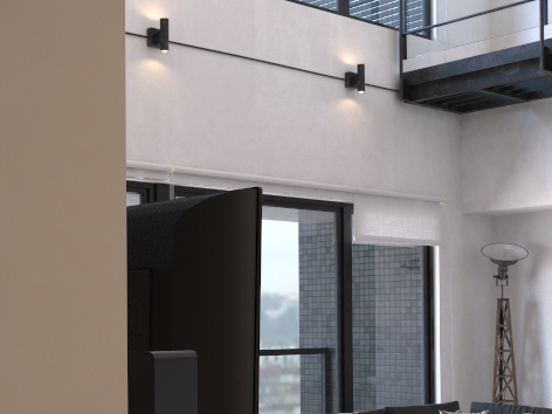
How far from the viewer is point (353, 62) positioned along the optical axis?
729 cm

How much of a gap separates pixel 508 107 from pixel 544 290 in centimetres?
139

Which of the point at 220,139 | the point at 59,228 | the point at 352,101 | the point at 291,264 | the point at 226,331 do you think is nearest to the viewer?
the point at 59,228

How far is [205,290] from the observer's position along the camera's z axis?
2105 mm

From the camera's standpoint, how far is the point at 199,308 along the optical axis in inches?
83.0

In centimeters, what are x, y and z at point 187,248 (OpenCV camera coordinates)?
(-18, 9, 214)

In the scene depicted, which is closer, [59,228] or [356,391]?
[59,228]

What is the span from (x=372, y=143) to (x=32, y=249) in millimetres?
6655

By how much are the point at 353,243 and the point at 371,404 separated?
1128 mm

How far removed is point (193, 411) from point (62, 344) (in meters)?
0.61

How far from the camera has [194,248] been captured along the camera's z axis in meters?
2.13

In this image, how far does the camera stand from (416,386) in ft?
25.1

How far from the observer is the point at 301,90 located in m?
6.89

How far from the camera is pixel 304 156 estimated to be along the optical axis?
686 cm

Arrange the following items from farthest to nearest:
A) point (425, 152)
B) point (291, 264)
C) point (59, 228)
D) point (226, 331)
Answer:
point (425, 152), point (291, 264), point (226, 331), point (59, 228)

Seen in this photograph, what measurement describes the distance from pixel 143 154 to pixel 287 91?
4.22 feet

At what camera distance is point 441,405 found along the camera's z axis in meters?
6.97

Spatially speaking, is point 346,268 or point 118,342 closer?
point 118,342

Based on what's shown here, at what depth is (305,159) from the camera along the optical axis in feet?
22.5

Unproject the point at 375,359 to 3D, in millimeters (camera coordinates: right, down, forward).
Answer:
(702, 1074, 7342)

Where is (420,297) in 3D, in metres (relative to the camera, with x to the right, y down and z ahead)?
(1.06, 0.67, 7.75)

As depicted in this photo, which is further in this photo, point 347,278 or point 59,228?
point 347,278

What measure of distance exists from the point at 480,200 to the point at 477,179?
16 centimetres
